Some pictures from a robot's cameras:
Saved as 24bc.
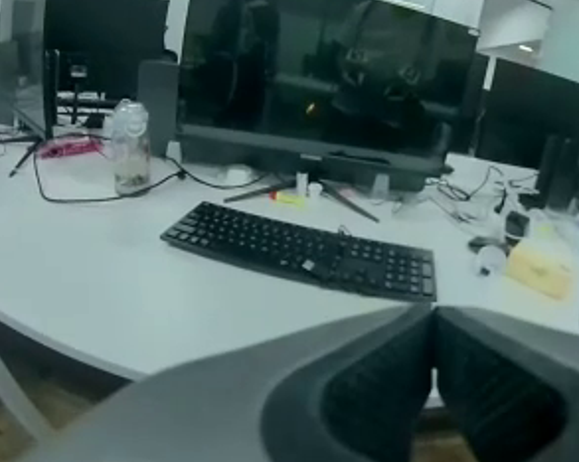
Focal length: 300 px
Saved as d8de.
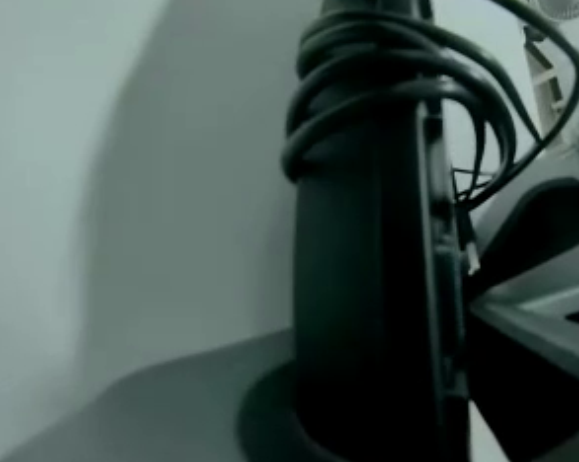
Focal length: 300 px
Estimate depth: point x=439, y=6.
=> 188 millimetres
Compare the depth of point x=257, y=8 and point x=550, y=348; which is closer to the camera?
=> point x=550, y=348
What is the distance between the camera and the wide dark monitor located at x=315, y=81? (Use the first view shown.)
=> 575 millimetres
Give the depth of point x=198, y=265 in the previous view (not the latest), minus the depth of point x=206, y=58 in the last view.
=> 381 millimetres
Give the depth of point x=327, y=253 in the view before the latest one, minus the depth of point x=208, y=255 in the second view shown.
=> 381 millimetres
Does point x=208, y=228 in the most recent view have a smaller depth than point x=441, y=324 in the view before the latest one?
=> no
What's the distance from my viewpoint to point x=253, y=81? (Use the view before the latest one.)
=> 601 millimetres
